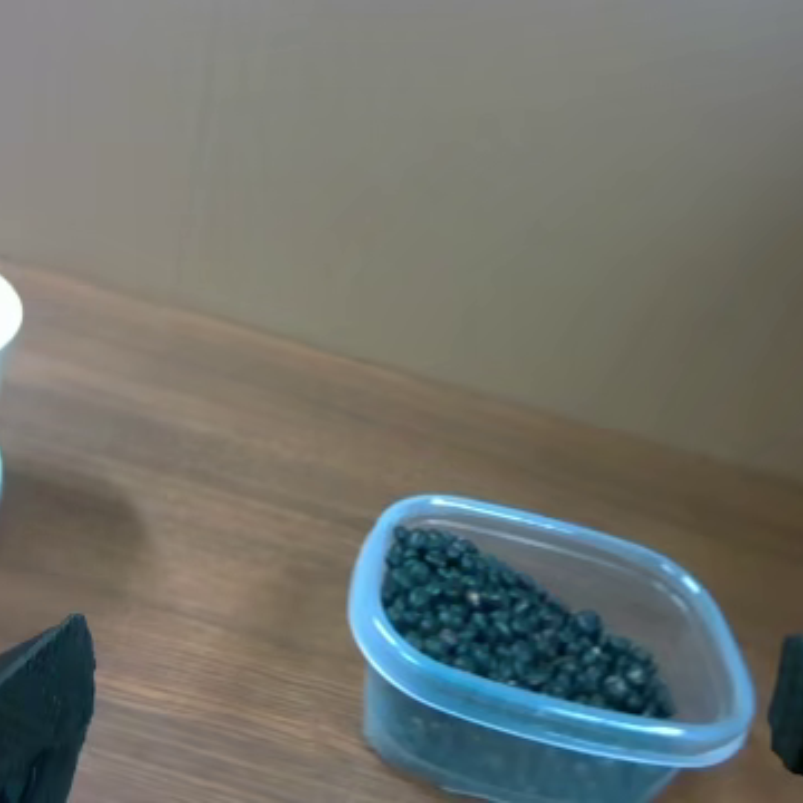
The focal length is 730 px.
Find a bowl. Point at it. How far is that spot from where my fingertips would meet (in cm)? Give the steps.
Where the fingertips would meet: pixel (443, 665), depth ~ 9.5 cm
Bowl: pixel (514, 746), depth ~ 25.6 cm
Forward = object depth - fingertip depth = 25.6 - 9.5 = 16.1 cm
Right of the fingertips ~ 2.5 cm
Down from the fingertips ~ 8.8 cm
Total distance = sqrt(forward**2 + right**2 + down**2) = sqrt(16.1**2 + 2.5**2 + 8.8**2) = 18.5 cm
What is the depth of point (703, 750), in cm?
25.2
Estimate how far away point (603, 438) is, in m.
0.63
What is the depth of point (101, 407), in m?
0.46
